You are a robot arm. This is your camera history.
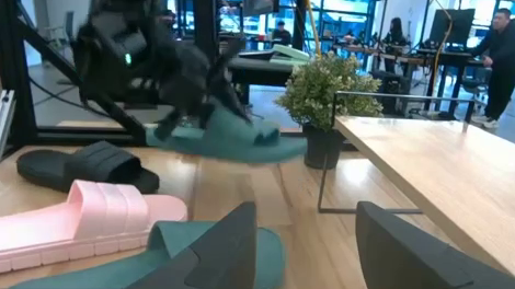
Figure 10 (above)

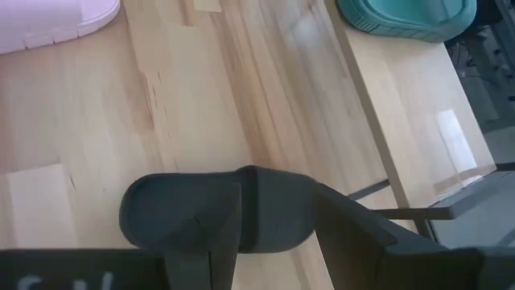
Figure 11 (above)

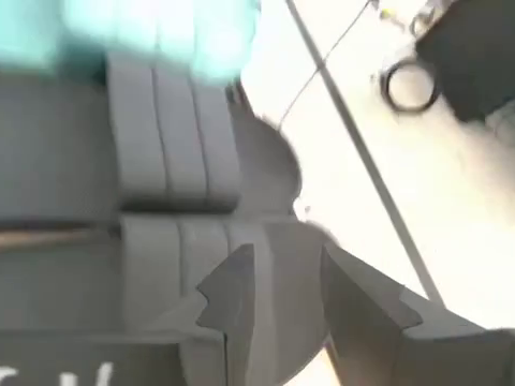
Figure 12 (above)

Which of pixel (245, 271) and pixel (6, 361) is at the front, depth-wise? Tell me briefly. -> Closer: pixel (6, 361)
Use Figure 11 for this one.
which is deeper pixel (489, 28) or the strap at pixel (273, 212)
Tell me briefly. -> Probably pixel (489, 28).
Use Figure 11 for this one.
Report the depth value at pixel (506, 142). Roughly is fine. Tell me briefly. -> Estimated at 248 cm.
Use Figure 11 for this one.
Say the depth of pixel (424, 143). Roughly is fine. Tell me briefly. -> About 28 cm from the camera.
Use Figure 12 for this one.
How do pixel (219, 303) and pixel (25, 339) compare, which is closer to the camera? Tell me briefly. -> I'd say pixel (25, 339).
